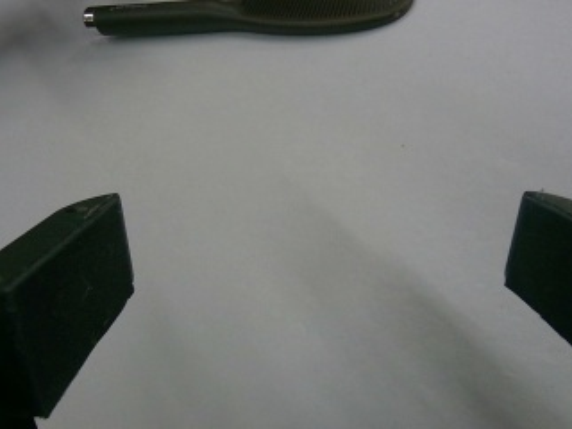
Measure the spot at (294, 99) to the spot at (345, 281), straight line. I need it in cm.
approximately 10.3 centimetres
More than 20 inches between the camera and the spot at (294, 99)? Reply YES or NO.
NO
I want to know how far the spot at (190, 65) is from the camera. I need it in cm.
approximately 23.9 centimetres
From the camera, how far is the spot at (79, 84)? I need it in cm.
approximately 26.3 centimetres
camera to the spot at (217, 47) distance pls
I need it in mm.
approximately 242 millimetres
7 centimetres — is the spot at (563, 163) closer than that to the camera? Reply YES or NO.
NO
